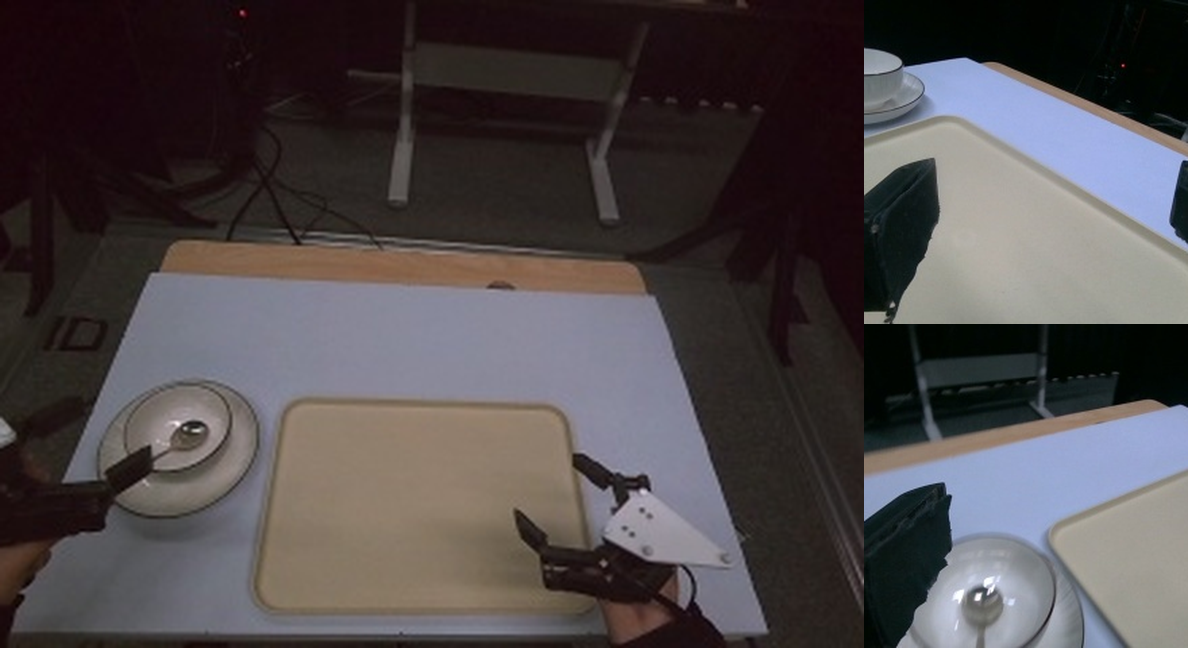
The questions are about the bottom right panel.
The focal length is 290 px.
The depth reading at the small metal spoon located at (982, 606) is 261 mm.
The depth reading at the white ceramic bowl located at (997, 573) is 280 mm.
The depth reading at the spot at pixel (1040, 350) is 1812 mm.
